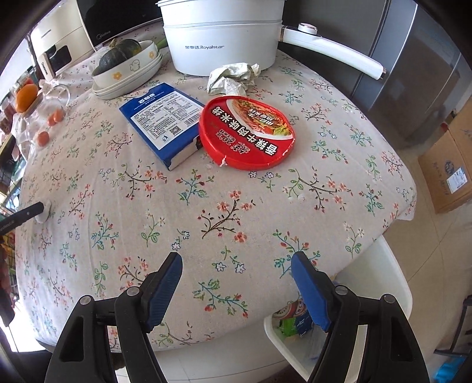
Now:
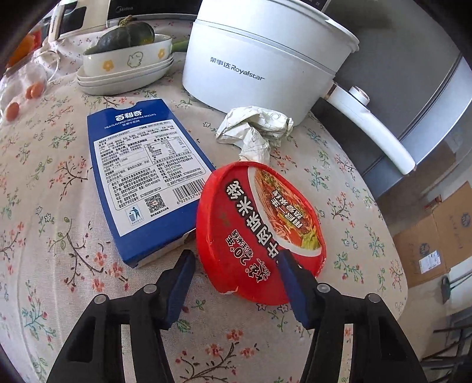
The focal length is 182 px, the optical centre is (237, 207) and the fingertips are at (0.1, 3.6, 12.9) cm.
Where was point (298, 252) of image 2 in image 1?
[271, 137]
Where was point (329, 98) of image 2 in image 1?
[283, 39]
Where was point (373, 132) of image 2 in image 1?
[327, 51]
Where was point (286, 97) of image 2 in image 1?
[245, 51]
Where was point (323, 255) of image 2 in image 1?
[294, 139]
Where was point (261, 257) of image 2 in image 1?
[241, 141]
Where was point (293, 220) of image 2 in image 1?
[266, 121]
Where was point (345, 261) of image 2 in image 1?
[323, 146]
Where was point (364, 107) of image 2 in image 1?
[315, 36]
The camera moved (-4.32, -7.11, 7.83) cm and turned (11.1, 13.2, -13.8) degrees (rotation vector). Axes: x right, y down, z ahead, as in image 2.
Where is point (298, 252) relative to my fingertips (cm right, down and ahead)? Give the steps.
Same point in image 1: (271, 137)
Lens distortion: too large to triangulate
Depth by eye ≈ 13.7 cm
Right of the camera ≈ 5.0 cm
Down from the camera ≈ 3.6 cm
From the fingertips = (right, down, depth) - fingertips = (5.0, 3.6, 13.7) - (0.1, 3.6, 12.9) = (4.9, 0.0, 0.8) cm
Between the fingers? maybe
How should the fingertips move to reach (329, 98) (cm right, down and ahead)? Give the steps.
Same point in image 1: (283, 39)
Lens distortion: too large to triangulate
Depth by eye ≈ 20.4 cm
Right of the camera ≈ 13.3 cm
Down from the camera ≈ -15.9 cm
From the fingertips = (right, down, depth) - fingertips = (13.3, -15.9, 20.4) - (0.1, 3.6, 12.9) = (13.2, -19.5, 7.5) cm
Between the fingers? no
